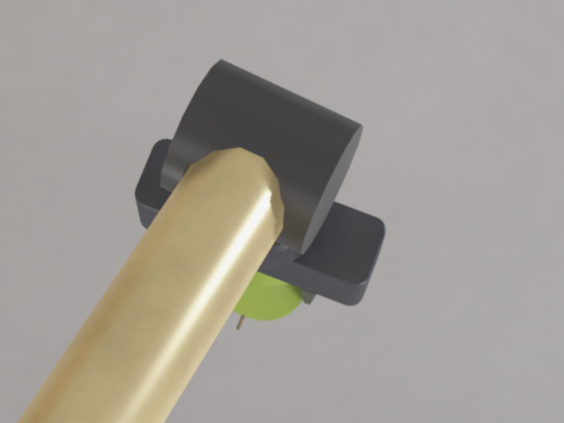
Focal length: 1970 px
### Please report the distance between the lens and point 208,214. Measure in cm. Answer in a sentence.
The estimated depth of point 208,214 from the camera is 93.7 cm.

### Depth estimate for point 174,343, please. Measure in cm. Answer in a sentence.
The photo places point 174,343 at a depth of 89.4 cm.

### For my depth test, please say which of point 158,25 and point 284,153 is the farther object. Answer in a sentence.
Of point 158,25 and point 284,153, the more remote from the camera is point 158,25.

